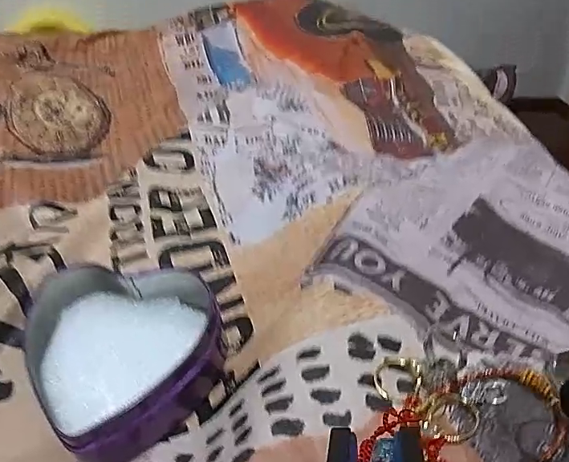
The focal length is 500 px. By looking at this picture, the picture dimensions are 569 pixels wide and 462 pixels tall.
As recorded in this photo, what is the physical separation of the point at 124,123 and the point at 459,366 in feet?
1.57

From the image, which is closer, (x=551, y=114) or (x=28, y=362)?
(x=28, y=362)

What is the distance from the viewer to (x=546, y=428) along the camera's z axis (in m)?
0.16

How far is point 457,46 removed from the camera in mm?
1682

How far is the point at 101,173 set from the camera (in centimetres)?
49.1

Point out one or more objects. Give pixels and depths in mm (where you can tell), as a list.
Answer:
- red cord charm [380,456]
- heart-shaped tin [128,356]: 218 mm

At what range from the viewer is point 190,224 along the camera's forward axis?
315mm

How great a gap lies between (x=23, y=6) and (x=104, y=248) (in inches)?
46.53

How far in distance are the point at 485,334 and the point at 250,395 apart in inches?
4.31

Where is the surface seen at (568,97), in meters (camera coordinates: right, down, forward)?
(1.263, -0.676, 1.957)

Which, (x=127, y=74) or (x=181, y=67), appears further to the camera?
(x=181, y=67)

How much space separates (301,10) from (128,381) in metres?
0.66

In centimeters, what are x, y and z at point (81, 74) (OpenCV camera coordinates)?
(-26.7, -20.9, 58.0)

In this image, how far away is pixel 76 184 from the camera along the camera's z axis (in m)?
0.47

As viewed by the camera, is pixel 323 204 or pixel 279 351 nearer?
pixel 279 351

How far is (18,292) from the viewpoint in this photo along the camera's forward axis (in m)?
0.27

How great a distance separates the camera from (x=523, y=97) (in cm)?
195.8

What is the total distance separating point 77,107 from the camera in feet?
1.76
